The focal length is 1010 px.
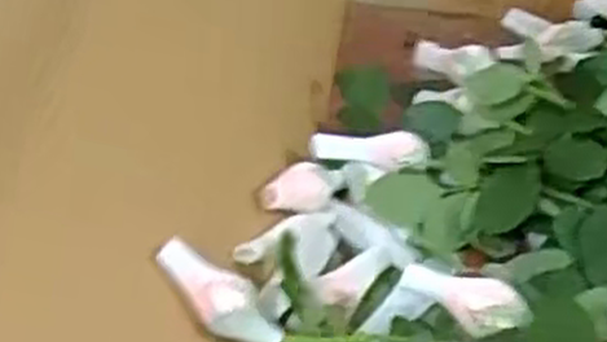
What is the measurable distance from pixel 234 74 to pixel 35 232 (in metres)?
0.202

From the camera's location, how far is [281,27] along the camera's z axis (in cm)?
76.6

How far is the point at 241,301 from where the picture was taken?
568 millimetres

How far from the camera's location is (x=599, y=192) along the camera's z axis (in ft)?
2.235

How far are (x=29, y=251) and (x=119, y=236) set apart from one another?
5.6 centimetres

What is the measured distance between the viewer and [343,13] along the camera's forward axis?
0.869 meters

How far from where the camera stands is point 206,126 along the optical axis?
68.6 cm

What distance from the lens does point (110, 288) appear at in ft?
1.935

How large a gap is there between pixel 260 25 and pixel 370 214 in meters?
0.170

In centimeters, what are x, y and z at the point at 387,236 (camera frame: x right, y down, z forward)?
(5.7, 4.4, 67.5)

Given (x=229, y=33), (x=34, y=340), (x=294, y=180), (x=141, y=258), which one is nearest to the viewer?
(x=34, y=340)

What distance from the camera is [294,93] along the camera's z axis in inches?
30.20

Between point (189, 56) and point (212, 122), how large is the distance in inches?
2.18

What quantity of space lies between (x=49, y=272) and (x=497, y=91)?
355 mm

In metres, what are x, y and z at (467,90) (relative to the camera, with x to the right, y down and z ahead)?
(0.124, -0.061, 0.755)

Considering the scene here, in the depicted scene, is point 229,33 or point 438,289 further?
point 229,33

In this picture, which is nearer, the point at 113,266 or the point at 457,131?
the point at 113,266

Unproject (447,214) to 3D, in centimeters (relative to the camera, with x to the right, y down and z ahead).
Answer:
(10.0, 3.0, 69.6)

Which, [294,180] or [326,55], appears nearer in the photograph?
[294,180]

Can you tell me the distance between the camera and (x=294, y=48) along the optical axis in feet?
2.539

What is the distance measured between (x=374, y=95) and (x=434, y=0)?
0.196 m

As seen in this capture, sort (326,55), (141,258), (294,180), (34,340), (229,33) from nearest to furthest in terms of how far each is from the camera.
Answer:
(34,340) → (141,258) → (294,180) → (229,33) → (326,55)

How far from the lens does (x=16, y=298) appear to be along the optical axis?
0.558 metres
